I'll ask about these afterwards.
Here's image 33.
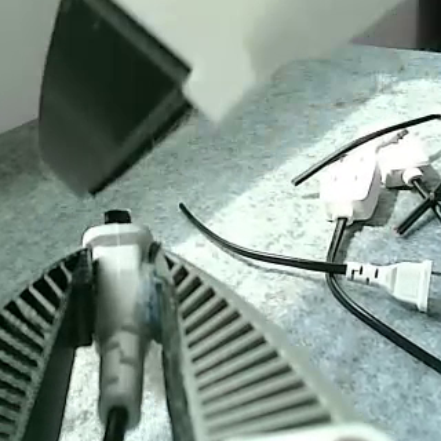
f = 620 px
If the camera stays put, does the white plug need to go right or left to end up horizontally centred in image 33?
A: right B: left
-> B
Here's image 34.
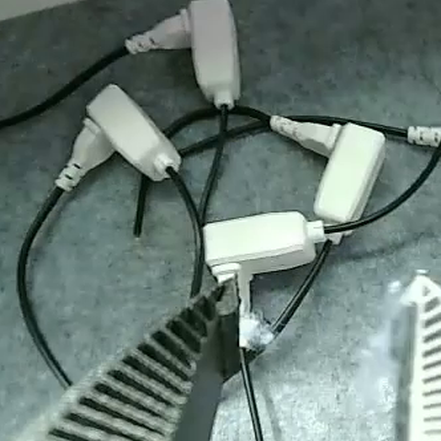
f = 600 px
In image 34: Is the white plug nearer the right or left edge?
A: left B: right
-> A
